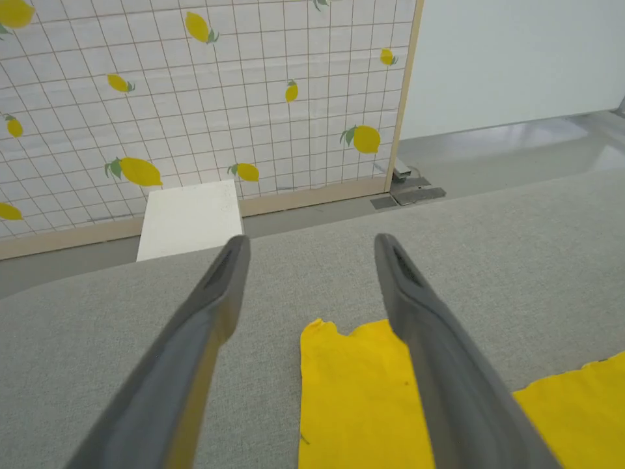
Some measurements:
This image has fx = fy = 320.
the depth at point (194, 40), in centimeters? ~59.9 centimeters.
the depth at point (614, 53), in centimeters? ~113.6 centimeters.
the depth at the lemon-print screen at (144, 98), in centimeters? ~64.2 centimeters.
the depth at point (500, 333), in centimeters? ~27.6 centimeters.
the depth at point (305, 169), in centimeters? ~88.2 centimeters.
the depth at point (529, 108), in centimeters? ~120.3 centimeters.
